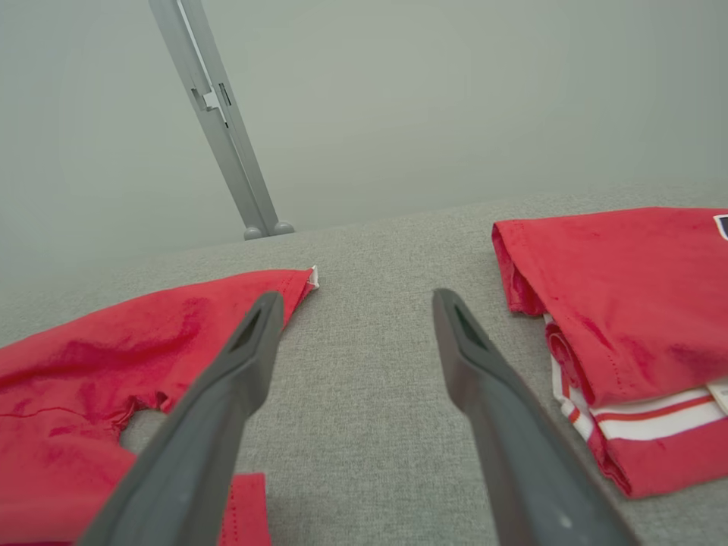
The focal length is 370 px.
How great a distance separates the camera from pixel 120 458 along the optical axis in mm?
187

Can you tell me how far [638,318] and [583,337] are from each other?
35 mm

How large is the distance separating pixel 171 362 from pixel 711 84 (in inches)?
31.51

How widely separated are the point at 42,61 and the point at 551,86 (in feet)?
2.724

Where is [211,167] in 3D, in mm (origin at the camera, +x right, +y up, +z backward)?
(-282, 196, -681)

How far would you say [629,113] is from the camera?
0.592 m

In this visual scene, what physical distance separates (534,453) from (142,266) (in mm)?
470

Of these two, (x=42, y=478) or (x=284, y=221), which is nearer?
(x=42, y=478)

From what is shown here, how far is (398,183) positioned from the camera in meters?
0.680

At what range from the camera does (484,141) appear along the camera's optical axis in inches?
24.77

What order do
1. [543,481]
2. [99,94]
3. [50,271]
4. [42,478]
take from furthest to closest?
[50,271] → [99,94] → [42,478] → [543,481]

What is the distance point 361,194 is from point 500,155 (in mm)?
247

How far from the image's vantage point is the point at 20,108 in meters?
0.626

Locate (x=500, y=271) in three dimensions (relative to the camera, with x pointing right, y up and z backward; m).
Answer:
(0.102, 0.001, -0.286)

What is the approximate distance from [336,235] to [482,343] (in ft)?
1.064

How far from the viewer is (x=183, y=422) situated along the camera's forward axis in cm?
6.6

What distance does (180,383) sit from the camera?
22.2 centimetres

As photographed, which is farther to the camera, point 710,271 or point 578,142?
point 578,142

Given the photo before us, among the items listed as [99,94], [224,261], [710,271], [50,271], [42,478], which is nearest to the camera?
[42,478]

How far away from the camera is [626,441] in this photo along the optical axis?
0.166 metres

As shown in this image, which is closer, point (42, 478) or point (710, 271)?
point (42, 478)

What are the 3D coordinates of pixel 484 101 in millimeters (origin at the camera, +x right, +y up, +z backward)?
(190, 269, -594)

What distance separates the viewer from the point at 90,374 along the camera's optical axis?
235 mm
